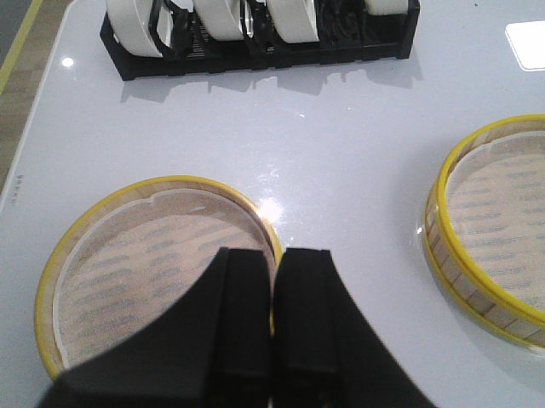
Relative to the camera, pixel 494,214 sits at a depth of 407 mm.
Pixel 193,66 lies at roughly 584 mm from the camera.
As for pixel 34,225 and pixel 377,76, the farther away is pixel 377,76.
Between pixel 306,161 and pixel 343,256, the more distant from the lens is pixel 306,161.
A straight line from pixel 377,76 to pixel 306,161 would be 166 mm long.
The segment joining pixel 494,214 and pixel 193,66 has a length of 418 mm.
Measured from the camera, pixel 40,127 is 562 mm away.
